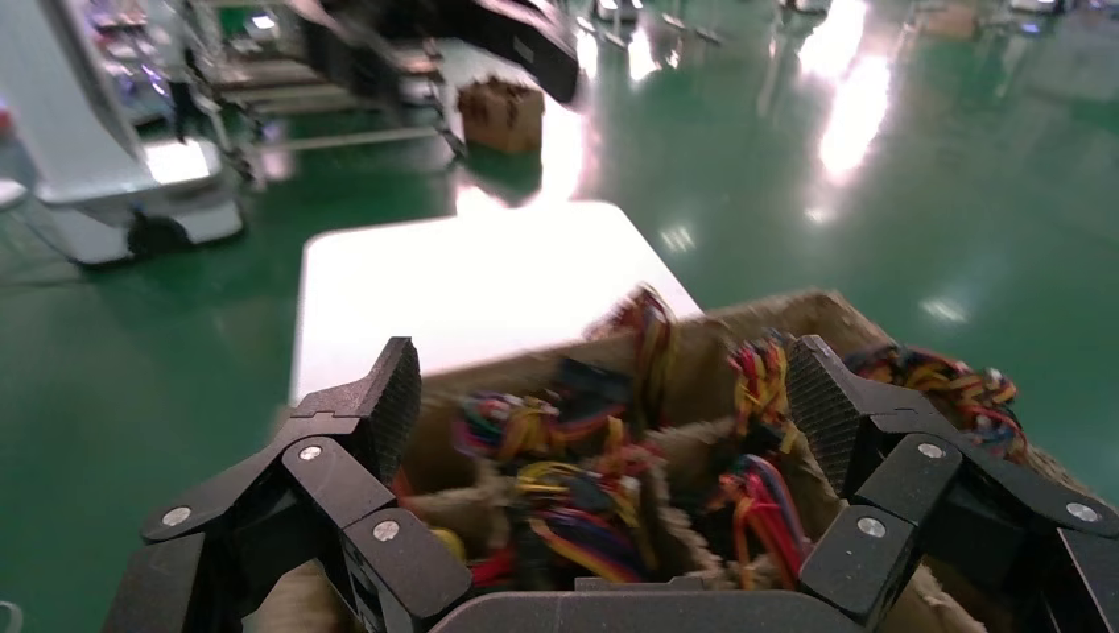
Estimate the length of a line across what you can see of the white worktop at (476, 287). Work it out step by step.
Real size ≈ 54.8 cm
Opposite edges: (297, 317), (660, 257)
Size in pixels = sqrt((660 - 297)^2 + (317 - 257)^2) = 368 px
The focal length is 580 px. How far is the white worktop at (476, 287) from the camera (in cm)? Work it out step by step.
Distance = focal length * real size / size in pixels = 580 * 54.8 / 368 = 86.4 cm
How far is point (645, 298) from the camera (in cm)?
41.0
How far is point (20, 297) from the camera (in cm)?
182.3
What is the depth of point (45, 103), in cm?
158.5
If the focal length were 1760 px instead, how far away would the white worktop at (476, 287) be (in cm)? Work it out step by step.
Distance = focal length * real size / size in pixels = 1760 * 54.8 / 368 = 262.1 cm
